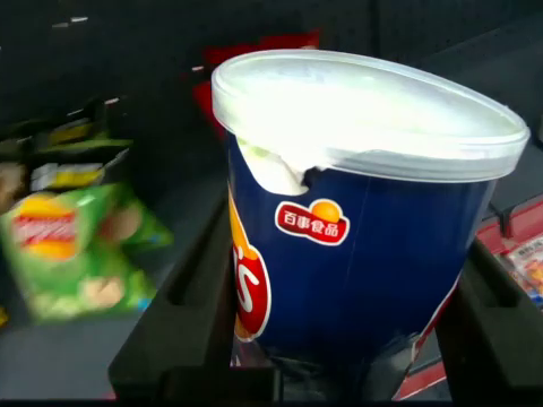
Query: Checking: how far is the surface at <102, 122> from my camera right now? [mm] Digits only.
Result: 458
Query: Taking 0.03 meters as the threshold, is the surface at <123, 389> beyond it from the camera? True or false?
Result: True.
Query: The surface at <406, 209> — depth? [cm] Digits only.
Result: 7.3
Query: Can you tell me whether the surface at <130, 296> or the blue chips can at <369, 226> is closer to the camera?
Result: blue chips can at <369, 226>
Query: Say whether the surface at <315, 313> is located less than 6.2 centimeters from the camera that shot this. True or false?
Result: False.
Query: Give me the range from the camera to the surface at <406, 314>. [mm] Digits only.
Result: 87
